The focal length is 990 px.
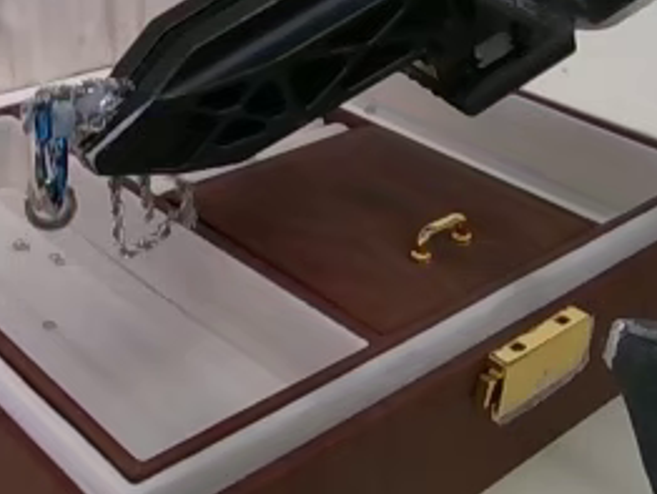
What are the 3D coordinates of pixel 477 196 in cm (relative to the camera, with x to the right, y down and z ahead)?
(3.8, -1.3, 26.7)

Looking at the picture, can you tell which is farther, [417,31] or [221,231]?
[221,231]

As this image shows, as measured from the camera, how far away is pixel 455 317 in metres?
0.214

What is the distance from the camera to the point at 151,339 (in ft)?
0.818

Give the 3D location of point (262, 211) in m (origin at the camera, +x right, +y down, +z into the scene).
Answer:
(-0.017, -0.009, 0.251)

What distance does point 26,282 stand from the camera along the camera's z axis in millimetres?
265

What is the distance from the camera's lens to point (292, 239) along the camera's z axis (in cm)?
23.8

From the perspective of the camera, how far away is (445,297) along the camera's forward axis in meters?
0.221

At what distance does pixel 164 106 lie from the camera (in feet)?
0.566

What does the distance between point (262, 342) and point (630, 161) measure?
14.3 centimetres

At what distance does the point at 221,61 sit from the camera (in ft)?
0.568

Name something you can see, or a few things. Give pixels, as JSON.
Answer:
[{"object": "silvery trinket", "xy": [56, 134]}]

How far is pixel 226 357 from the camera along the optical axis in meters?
0.242

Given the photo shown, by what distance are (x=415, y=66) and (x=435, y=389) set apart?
0.217 feet

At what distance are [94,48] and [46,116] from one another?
141 mm

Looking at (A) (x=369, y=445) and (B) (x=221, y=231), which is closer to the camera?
(A) (x=369, y=445)

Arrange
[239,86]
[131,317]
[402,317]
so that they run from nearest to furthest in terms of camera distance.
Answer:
[239,86], [402,317], [131,317]

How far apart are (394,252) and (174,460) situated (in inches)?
3.52
